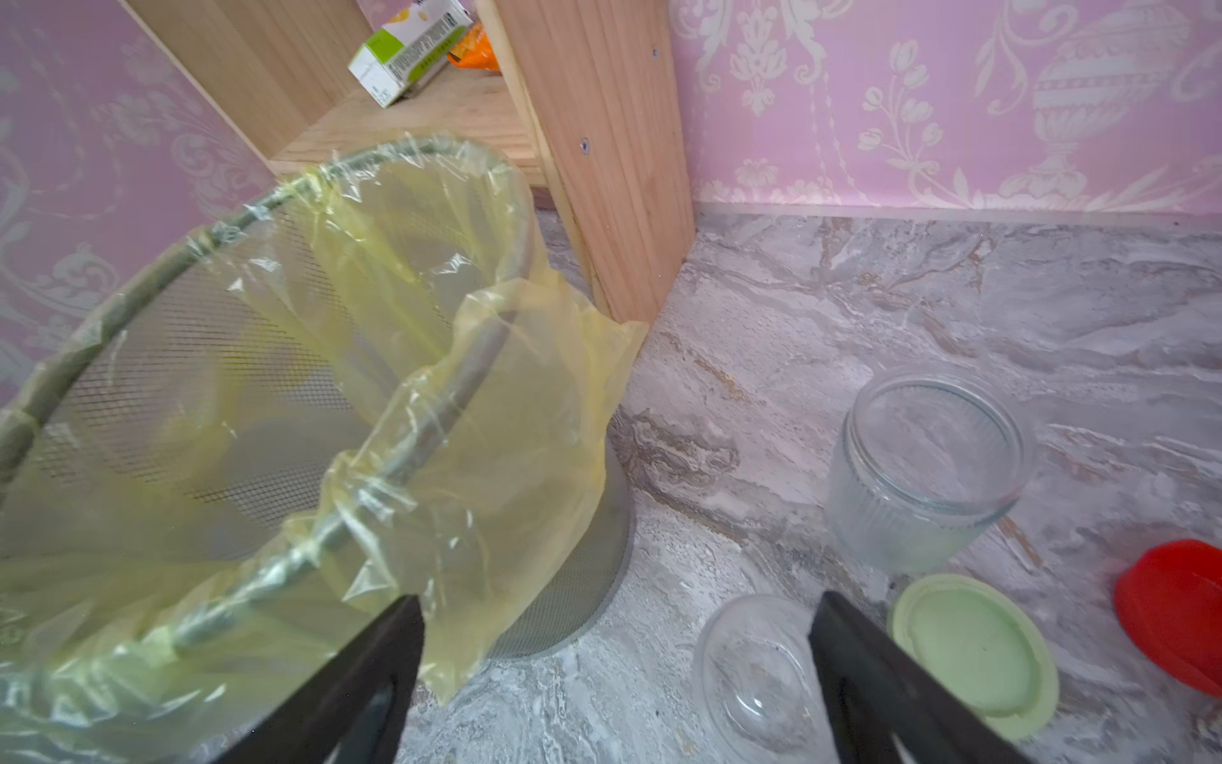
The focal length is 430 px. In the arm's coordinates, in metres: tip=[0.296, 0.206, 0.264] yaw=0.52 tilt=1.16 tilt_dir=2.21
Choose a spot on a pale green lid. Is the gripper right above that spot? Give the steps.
Pale green lid: at (956, 624)
Where the gripper would land: (712, 705)
Error right in the picture: about 0.156 m
Error up in the picture: about 0.036 m
Picture right, in the arm's axes = (cos(yaw), sin(yaw)) = (cos(0.52), sin(0.52)) = (0.868, 0.497)
Picture up, in the arm's axes = (-sin(yaw), cos(yaw)) = (-0.497, 0.868)
Move = error right * picture right + error up * picture up = 0.156 * (0.868, 0.497) + 0.036 * (-0.497, 0.868) = (0.118, 0.109) m
Target = tip + move = (0.296, 0.206) + (0.118, 0.109) = (0.414, 0.315) m
Distance to move = sqrt(0.118^2 + 0.109^2) = 0.161 m
Lined up (within 0.02 m)? 0.161 >= 0.02, so no
